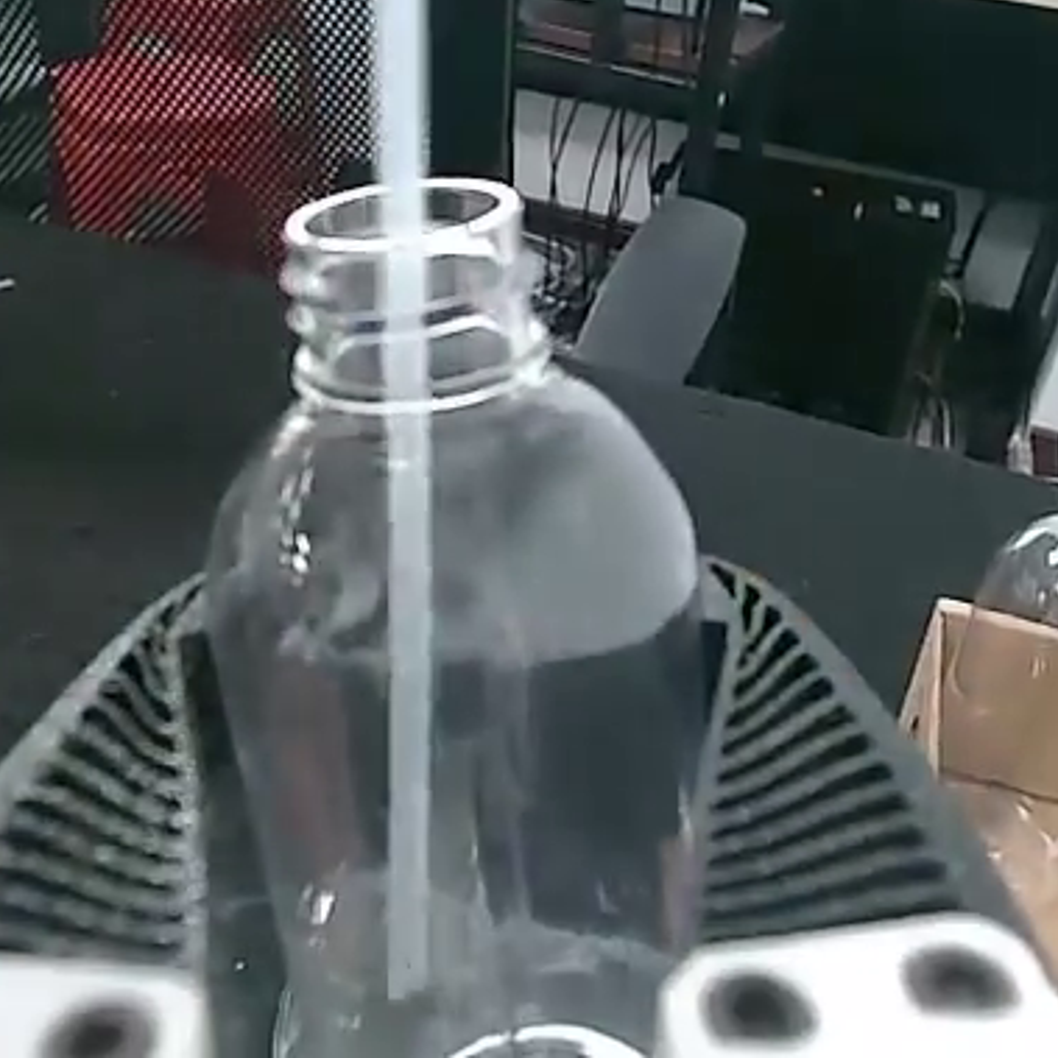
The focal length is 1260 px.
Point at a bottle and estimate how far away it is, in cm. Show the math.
Position in the image: (548, 724)
Edges: (207, 621), (701, 614)
Span in the image = sqrt((701 - 207)**2 + (621 - 614)**2) = 494 px
Physical span ~ 4.4 cm
Distance from the camera = focal length * physical span / span in the image = 1260 * 4.4 / 494 = 11.2 cm
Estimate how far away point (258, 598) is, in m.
0.108
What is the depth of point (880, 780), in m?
0.095
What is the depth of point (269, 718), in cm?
10.9
